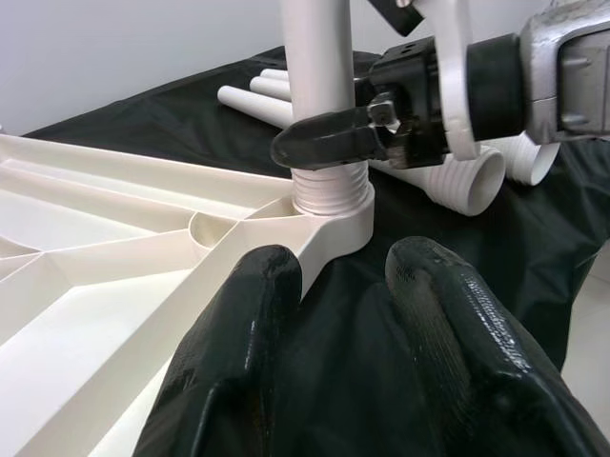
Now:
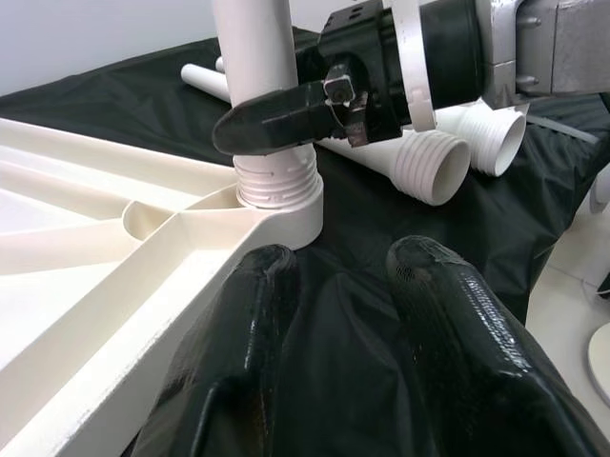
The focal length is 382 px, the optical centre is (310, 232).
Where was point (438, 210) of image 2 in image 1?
[474, 221]
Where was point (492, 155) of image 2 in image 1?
[528, 164]
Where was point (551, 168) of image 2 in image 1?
[590, 175]
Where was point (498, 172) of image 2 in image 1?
[534, 181]
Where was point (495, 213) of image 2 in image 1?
[532, 222]
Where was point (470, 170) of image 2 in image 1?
[505, 181]
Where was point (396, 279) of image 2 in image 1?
on the gripper
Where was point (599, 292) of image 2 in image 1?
out of view
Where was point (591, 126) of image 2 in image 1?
out of view
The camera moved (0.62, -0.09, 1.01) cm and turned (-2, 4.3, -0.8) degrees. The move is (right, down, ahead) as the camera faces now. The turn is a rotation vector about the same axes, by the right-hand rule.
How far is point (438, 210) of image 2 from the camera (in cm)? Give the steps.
In image 1: (474, 221)
Lens distortion: small
Corrected for the turn = (474, 221) rotated by (2, -4.3, 0.8) degrees = (441, 210)
Disparity in x = 441 - 438 = 3 px, too small to triangulate
Depth ≈ 28.0 cm
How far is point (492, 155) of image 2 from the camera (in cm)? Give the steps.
In image 1: (528, 164)
Lens distortion: small
Corrected for the turn = (528, 164) rotated by (2, -4.3, 0.8) degrees = (494, 156)
Disparity in x = 494 - 492 = 2 px, too small to triangulate
Depth ≈ 28.4 cm
